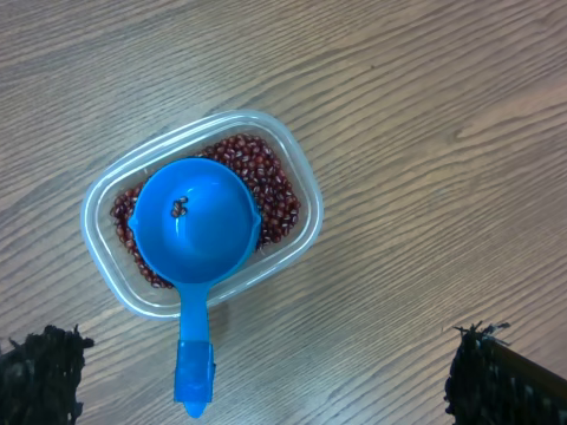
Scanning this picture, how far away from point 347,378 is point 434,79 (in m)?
0.296

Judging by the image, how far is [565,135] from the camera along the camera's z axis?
0.399 metres

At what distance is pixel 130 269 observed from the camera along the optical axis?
0.277 metres

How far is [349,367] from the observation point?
36.2 centimetres

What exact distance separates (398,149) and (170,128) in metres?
0.210

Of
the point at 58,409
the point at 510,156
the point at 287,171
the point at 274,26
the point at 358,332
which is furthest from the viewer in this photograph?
the point at 510,156

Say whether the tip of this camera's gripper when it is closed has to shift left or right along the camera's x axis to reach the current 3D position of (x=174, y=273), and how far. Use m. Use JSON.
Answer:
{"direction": "left", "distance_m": 0.072}

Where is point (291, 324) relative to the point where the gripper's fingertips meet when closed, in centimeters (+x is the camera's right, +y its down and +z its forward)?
(1.0, 6.7, 25.5)

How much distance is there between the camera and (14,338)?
1.006 feet

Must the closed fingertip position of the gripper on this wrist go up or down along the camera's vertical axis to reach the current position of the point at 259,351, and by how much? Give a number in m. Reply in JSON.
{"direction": "down", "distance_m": 0.091}

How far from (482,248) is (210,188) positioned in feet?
0.910

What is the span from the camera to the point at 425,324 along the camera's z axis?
1.232 ft

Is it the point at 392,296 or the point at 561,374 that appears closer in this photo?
the point at 392,296

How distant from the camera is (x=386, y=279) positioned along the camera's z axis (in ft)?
1.204

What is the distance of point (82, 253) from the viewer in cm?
31.5

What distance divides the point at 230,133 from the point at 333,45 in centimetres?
14.3

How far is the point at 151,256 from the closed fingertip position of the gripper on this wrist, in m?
0.191

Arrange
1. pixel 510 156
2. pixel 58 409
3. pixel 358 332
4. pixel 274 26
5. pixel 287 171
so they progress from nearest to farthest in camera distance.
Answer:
pixel 58 409
pixel 287 171
pixel 274 26
pixel 358 332
pixel 510 156

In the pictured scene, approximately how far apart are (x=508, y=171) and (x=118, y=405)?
42.6 cm

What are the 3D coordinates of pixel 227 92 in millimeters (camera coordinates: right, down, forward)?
(-49, -105, 333)

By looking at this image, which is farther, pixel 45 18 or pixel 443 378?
pixel 443 378

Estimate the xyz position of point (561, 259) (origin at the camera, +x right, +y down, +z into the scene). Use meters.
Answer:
(0.288, 0.048, 0.403)

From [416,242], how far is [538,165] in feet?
0.504

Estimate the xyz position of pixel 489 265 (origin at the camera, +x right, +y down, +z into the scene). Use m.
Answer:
(0.205, 0.052, 0.387)

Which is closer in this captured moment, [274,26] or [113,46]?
[113,46]

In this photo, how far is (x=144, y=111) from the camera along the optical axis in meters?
0.321

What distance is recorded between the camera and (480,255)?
385 mm
